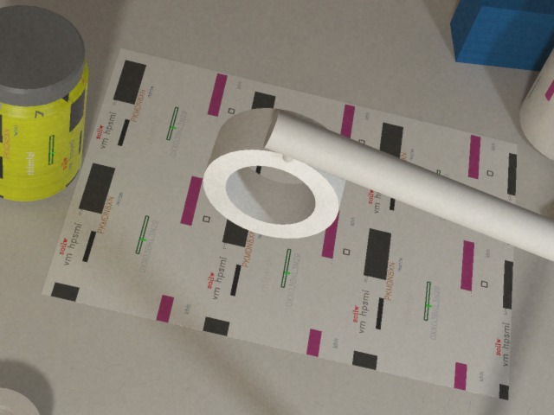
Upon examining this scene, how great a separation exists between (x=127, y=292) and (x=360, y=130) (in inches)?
8.54

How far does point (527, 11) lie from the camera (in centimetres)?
83.2

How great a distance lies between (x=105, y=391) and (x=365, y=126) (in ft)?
0.914

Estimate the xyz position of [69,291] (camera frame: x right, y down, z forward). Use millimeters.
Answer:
(-127, 52, 702)

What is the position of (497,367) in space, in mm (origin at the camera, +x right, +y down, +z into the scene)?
(140, 102, 728)

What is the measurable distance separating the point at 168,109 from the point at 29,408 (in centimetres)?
25.0

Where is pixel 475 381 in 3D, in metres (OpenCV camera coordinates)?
(0.125, 0.110, 0.719)

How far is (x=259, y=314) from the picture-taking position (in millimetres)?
718

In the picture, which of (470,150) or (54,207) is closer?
(54,207)

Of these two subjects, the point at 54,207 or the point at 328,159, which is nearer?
the point at 328,159

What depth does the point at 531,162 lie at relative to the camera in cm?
83.2

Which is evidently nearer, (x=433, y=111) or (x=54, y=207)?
(x=54, y=207)

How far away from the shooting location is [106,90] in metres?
0.796

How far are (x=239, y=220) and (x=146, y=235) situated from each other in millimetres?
332

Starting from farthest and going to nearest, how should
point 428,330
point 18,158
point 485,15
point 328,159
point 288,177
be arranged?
point 485,15 → point 288,177 → point 428,330 → point 18,158 → point 328,159

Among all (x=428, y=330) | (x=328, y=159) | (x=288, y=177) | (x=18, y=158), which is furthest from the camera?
(x=288, y=177)

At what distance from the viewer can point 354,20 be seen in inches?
34.67

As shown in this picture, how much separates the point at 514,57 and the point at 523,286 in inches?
7.81

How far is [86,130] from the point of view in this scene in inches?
30.47

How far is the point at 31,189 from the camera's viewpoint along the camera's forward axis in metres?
0.717

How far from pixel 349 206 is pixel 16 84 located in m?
0.247

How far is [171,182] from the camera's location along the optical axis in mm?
762

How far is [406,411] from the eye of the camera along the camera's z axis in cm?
69.9
